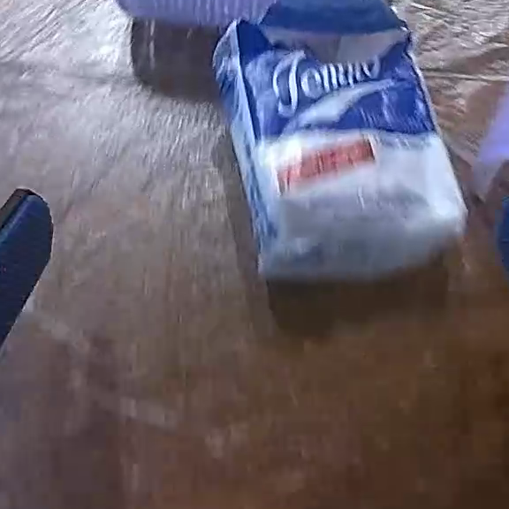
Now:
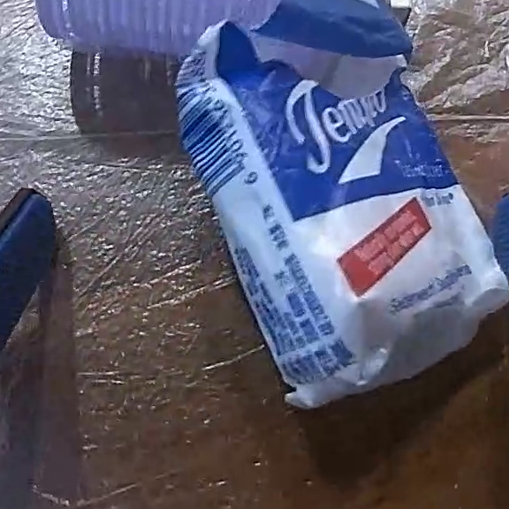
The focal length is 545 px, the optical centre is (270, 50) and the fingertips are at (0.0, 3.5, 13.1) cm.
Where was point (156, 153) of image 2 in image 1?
[196, 91]
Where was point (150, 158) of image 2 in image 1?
[191, 95]
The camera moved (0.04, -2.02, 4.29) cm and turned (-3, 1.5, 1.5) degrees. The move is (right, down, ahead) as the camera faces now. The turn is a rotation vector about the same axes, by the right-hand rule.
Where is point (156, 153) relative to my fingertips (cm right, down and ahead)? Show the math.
In image 1: (196, 91)
Lens distortion: small
Without the rotation = (196, 91) rotated by (3, -1.5, -1.5) degrees = (182, 65)
Shift in y = 65 - 153 = -88 px
Pixels from centre = 65 - 50 = 15 px
Depth = (focal length × move down - pixels from centre × move ahead) / shift = (545 × (-2.02) - 15 × 4.29) / (-88) = (-1100.9 - 64.35) / (-88) = -1165.25 / (-88) = 13.2 cm
Right of the camera = (x - centre x) × depth / focal length = (156 - 270) × 13.2 / 545 = -2.8 cm
Down from the camera = (y - centre y) × depth / focal length = (153 - 50) × 13.2 / 545 = 2.5 cm
Offset = (right, down, depth) - fingertips = (-2.8, 2.5, 13.2) - (0.0, 3.5, 13.1) = (-2.8, -1.0, 0.1) cm
Between the fingers? maybe
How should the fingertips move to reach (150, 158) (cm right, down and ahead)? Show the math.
In image 1: (191, 95)
Lens distortion: small
Without the rotation = (191, 95) rotated by (3, -1.5, -1.5) degrees = (177, 69)
Shift in y = 69 - 158 = -89 px
Pixels from centre = 69 - 50 = 19 px
Depth = (focal length × move down - pixels from centre × move ahead) / shift = (545 × (-2.02) - 19 × 4.29) / (-89) = (-1100.9 - 81.51) / (-89) = -1182.41 / (-89) = 13.3 cm
Right of the camera = (x - centre x) × depth / focal length = (150 - 270) × 13.3 / 545 = -2.9 cm
Down from the camera = (y - centre y) × depth / focal length = (158 - 50) × 13.3 / 545 = 2.6 cm
Offset = (right, down, depth) - fingertips = (-2.9, 2.6, 13.3) - (0.0, 3.5, 13.1) = (-2.9, -0.9, 0.2) cm
Between the fingers? maybe
